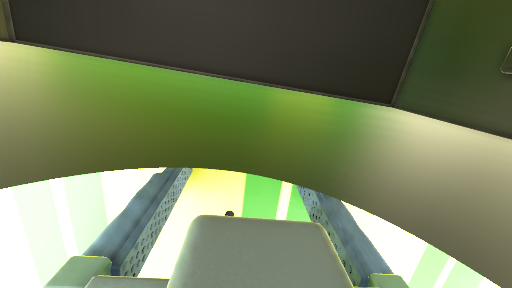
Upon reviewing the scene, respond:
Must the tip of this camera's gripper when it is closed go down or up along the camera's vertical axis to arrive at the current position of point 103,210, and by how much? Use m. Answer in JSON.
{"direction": "down", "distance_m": 0.038}

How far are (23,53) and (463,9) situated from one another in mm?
212

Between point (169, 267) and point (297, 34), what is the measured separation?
229mm

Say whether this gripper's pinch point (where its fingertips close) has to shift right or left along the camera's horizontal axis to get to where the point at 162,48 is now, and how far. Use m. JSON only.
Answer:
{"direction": "left", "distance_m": 0.053}

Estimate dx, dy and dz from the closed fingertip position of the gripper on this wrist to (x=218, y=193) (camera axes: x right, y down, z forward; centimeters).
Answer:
(-2.3, 2.4, 1.0)

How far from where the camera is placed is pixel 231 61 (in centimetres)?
14.3

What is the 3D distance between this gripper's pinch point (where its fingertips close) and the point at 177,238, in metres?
0.095

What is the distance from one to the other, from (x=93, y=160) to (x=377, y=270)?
94 mm

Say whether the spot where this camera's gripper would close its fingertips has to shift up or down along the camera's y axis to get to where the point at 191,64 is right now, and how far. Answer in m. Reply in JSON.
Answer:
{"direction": "up", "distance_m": 0.072}

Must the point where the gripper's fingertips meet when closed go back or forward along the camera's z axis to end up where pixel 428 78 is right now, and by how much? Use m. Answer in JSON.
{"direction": "back", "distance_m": 0.037}

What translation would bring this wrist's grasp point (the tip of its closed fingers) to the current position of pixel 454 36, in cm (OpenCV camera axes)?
(12.0, -7.8, -4.9)

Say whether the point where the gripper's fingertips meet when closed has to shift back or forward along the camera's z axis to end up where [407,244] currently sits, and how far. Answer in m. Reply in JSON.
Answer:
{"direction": "forward", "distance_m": 0.038}

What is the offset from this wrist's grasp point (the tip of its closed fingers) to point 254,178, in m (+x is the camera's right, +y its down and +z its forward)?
(0.007, 0.011, 0.006)

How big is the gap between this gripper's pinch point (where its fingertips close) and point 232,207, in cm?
4.2

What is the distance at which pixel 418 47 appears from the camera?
0.142 meters

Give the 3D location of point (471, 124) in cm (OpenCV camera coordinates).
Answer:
(10.5, -1.0, 10.3)

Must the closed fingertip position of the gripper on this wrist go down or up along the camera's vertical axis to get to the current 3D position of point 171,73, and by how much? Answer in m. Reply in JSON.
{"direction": "up", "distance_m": 0.056}

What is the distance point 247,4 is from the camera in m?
0.132

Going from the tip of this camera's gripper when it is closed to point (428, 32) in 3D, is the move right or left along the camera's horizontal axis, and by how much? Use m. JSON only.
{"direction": "right", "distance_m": 0.120}

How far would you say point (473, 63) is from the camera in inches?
4.18
